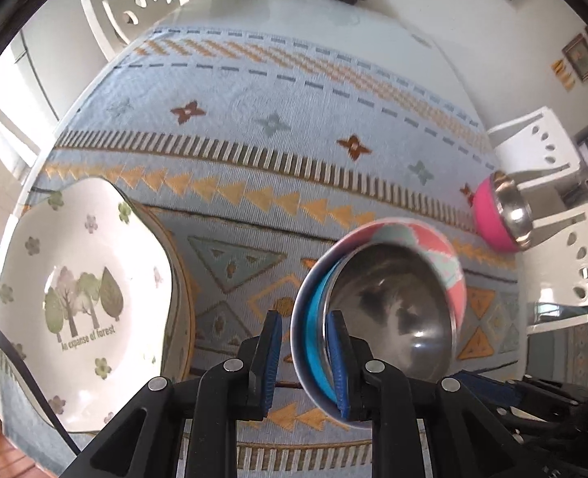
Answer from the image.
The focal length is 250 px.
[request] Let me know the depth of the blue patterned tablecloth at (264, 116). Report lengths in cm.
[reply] Approx. 26.5 cm.
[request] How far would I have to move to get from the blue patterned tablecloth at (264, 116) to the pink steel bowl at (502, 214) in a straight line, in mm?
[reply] Approx. 312 mm.
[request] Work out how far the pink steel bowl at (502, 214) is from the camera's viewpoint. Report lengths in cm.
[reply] Approx. 22.9 cm.
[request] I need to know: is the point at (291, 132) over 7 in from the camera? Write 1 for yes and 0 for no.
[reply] 1
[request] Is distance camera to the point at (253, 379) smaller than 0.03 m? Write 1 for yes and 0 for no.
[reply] 0
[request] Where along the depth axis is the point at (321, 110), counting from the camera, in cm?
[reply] Approx. 29.0 cm.
